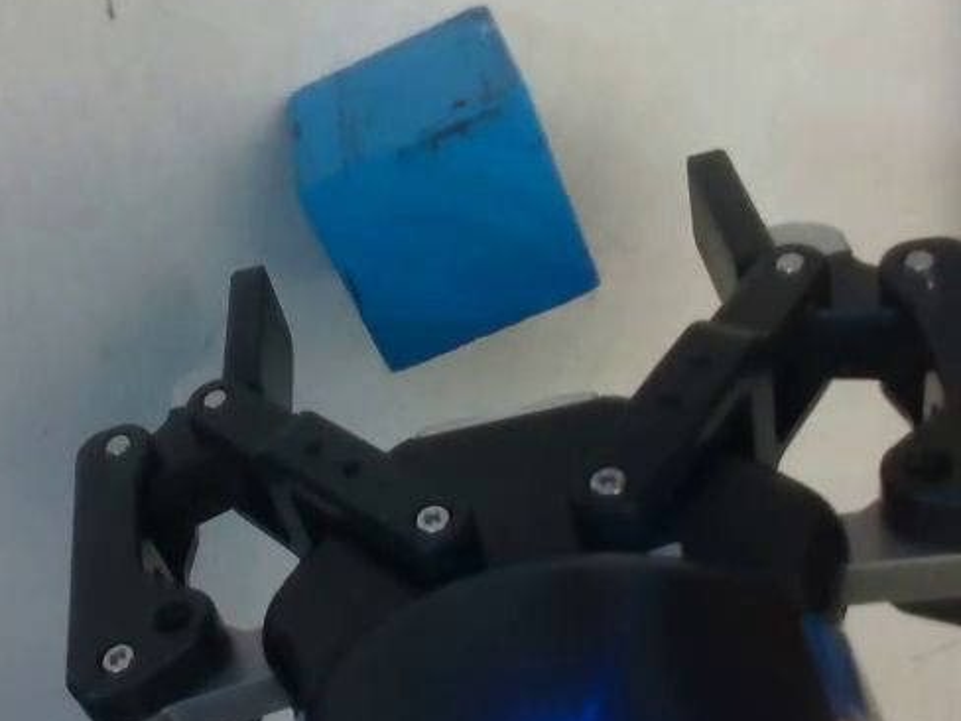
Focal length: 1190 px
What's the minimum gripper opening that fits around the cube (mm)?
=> 48 mm
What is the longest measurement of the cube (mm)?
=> 68 mm
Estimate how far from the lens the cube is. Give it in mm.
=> 233 mm
